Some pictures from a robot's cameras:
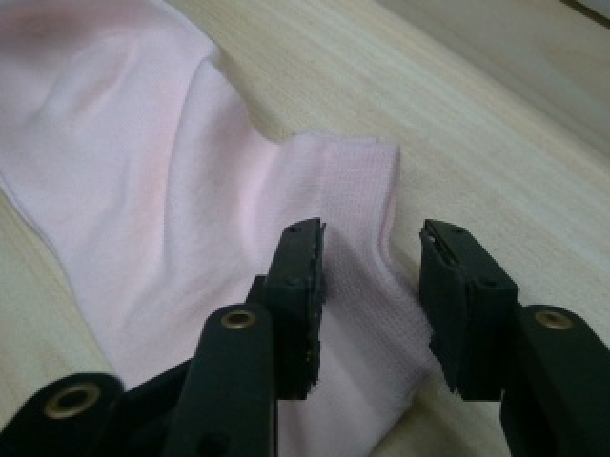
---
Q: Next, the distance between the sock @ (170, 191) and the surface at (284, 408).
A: 0.061 metres
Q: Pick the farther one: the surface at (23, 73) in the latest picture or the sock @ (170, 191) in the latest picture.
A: the surface at (23, 73) in the latest picture
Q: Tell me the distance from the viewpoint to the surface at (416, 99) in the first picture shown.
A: 0.133 metres
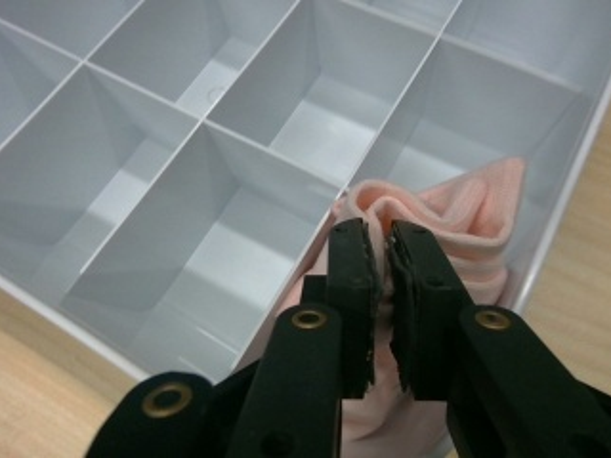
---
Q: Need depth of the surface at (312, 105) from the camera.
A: 0.223 metres
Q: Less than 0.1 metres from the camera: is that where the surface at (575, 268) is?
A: no
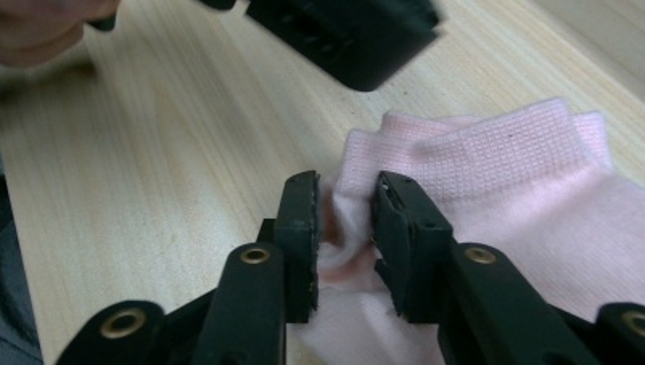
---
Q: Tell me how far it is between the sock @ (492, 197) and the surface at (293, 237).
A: 0.055 metres
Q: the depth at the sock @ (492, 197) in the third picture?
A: 0.091 metres
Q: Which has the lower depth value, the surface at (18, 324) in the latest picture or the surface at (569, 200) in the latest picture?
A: the surface at (569, 200) in the latest picture
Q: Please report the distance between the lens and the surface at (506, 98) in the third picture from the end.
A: 0.128 metres
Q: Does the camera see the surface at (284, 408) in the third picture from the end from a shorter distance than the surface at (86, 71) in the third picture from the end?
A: yes
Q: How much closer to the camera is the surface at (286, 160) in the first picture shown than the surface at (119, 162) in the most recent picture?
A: 0.026 metres
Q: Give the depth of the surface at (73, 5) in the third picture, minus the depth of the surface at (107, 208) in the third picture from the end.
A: -0.068 metres
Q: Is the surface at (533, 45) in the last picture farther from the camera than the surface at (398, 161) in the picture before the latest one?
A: no
